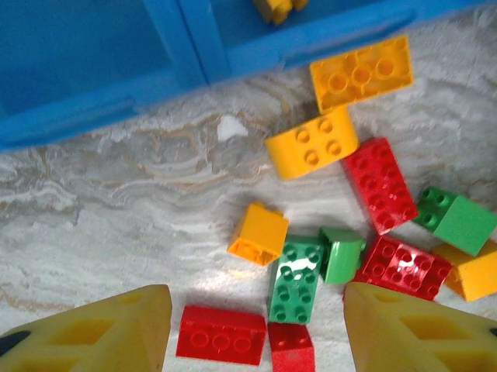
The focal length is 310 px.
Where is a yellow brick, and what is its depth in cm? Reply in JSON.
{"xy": [354, 77], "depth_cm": 19.6}
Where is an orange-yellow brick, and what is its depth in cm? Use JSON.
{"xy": [327, 139], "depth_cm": 20.2}
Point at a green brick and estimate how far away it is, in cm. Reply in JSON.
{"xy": [296, 271], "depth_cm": 22.1}
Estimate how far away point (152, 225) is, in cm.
22.7
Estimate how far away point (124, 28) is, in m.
0.197
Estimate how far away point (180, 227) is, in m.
0.229
